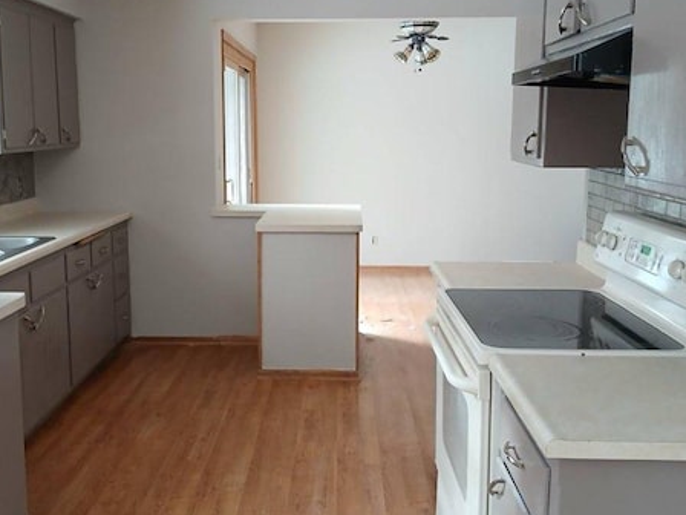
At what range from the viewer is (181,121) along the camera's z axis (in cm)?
469

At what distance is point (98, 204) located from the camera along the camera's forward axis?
4.73 metres

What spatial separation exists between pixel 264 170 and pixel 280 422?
400 cm

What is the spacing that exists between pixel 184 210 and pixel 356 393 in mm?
1606

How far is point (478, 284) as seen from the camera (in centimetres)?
259

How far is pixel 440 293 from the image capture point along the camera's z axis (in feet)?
8.48

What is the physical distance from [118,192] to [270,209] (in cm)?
96

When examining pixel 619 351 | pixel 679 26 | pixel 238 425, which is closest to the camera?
pixel 679 26

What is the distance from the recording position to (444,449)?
8.62 ft

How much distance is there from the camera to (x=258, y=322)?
4698 mm

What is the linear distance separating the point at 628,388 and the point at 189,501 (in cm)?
186

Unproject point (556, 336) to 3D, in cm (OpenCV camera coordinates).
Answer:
(57, 21, 207)

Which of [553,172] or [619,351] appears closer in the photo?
[619,351]

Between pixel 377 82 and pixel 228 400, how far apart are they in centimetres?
410

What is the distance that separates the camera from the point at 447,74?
7077 mm

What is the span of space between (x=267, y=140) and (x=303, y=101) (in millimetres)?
508

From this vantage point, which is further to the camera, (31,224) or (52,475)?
(31,224)

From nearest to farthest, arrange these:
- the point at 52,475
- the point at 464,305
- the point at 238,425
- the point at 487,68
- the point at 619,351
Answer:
1. the point at 619,351
2. the point at 464,305
3. the point at 52,475
4. the point at 238,425
5. the point at 487,68

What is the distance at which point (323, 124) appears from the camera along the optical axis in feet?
23.8

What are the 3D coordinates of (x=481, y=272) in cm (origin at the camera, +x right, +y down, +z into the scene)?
(49, 5, 276)

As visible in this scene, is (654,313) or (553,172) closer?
(654,313)

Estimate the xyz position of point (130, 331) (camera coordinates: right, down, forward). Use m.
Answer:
(-1.36, 0.48, 4.88)

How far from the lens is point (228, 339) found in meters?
4.90
